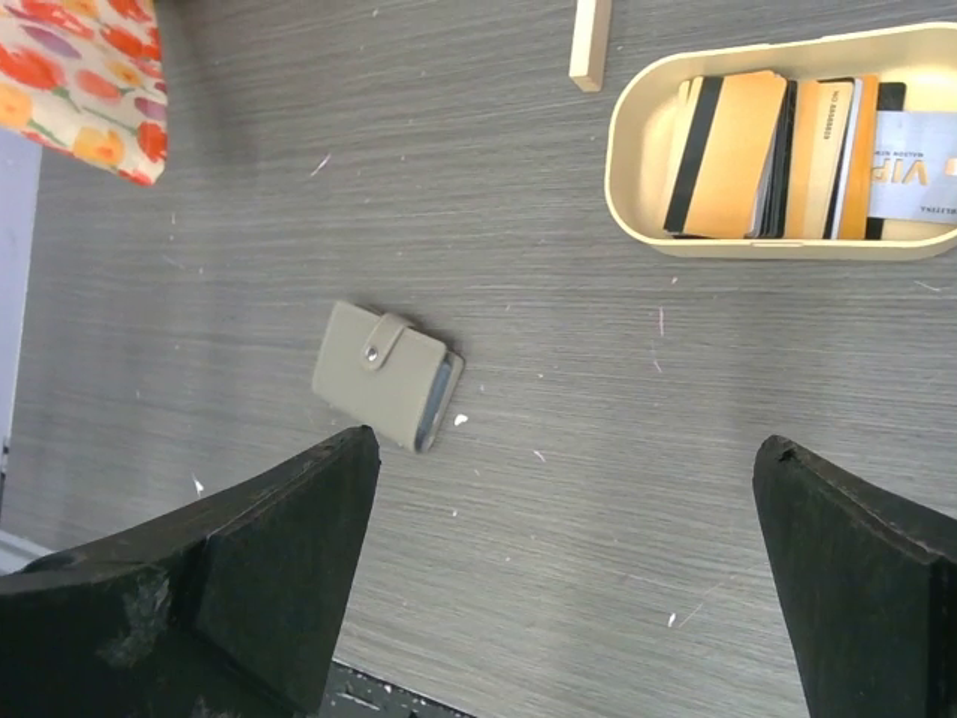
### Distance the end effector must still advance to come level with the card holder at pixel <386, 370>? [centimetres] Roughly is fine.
20 centimetres

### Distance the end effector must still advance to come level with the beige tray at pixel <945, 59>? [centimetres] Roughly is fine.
22 centimetres

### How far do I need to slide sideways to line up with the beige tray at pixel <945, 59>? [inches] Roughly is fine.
right 7 inches

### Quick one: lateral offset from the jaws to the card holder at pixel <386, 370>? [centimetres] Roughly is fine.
left 12 centimetres

